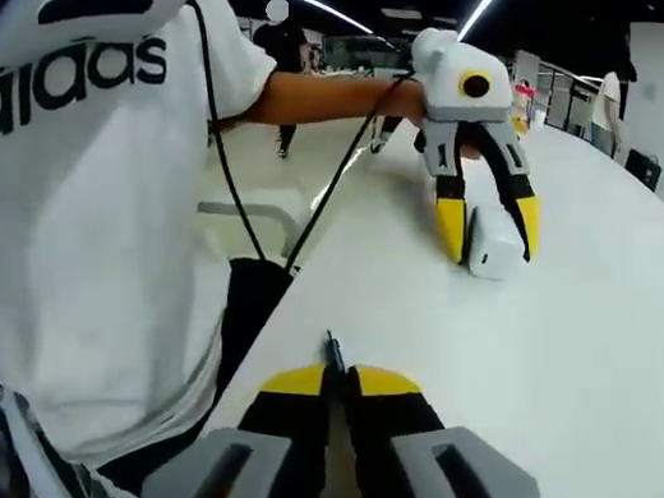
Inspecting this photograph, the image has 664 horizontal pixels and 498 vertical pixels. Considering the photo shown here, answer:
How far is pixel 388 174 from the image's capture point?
0.321m

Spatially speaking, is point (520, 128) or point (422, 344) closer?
point (422, 344)

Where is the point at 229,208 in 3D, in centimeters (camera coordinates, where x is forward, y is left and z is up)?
(45.0, 18.2, 7.1)

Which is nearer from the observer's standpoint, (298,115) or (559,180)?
(298,115)

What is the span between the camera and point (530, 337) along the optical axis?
5.20 inches

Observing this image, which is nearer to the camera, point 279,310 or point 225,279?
point 279,310

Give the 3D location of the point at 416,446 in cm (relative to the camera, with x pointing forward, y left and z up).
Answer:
(5.3, -2.2, -5.1)

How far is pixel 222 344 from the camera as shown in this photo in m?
0.298

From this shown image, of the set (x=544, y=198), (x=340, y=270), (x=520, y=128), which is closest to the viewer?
(x=340, y=270)

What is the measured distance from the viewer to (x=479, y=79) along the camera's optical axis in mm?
152

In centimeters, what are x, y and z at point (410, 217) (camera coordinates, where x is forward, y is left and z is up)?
(24.1, -7.3, 2.9)

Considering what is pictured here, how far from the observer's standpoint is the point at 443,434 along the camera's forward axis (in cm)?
5.6

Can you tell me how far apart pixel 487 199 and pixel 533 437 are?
26.0 cm

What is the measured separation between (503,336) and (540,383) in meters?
0.041

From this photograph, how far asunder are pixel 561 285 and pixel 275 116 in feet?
1.263

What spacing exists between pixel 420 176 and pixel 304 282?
0.731ft

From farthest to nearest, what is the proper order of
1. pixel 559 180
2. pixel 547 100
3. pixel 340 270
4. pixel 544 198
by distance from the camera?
pixel 547 100, pixel 559 180, pixel 544 198, pixel 340 270

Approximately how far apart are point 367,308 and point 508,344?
0.094 m

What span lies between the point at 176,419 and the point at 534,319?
0.330 metres

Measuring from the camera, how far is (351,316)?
0.511ft

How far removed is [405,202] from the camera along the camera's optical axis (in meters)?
0.264

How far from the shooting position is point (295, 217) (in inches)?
16.10

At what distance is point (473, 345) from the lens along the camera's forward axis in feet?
0.440
